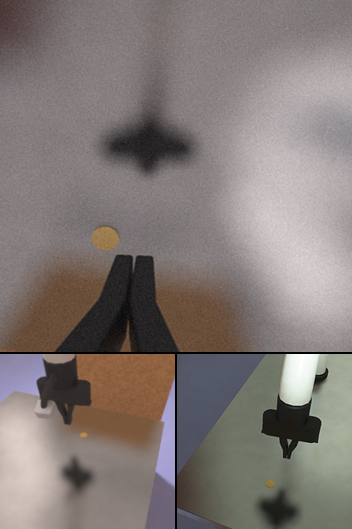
<question>How much farther away does the spot at pixel 44,311 sit than the spot at pixel 283,123?
[1] 1 inch [2] 4 inches [3] 2 inches [4] 8 inches</question>
<answer>[3] 2 inches</answer>
<question>For this image, determine the depth of the coin seen at 105,238.
[1] 17 inches [2] 36 inches [3] 8 inches</question>
<answer>[3] 8 inches</answer>
<question>What is the depth value of the spot at pixel 317,172?
[1] 8 inches [2] 5 inches [3] 3 inches [4] 2 inches</question>
<answer>[1] 8 inches</answer>
<question>For this image, is the spot at pixel 123,95 less than 4.3 inches away from the camera?
[1] No [2] Yes</question>
<answer>[1] No</answer>
<question>Is the separation between the spot at pixel 189,268 and the camera under 6.3 inches?
[1] No [2] Yes</question>
<answer>[1] No</answer>
<question>From the camera's point of view, which is nearer: the spot at pixel 131,38 or the spot at pixel 83,312?
[1] the spot at pixel 83,312 [2] the spot at pixel 131,38</question>
<answer>[2] the spot at pixel 131,38</answer>
<question>Now find how far the spot at pixel 189,268 is from the spot at pixel 131,38.
[1] 7 inches [2] 5 inches [3] 3 inches</question>
<answer>[1] 7 inches</answer>
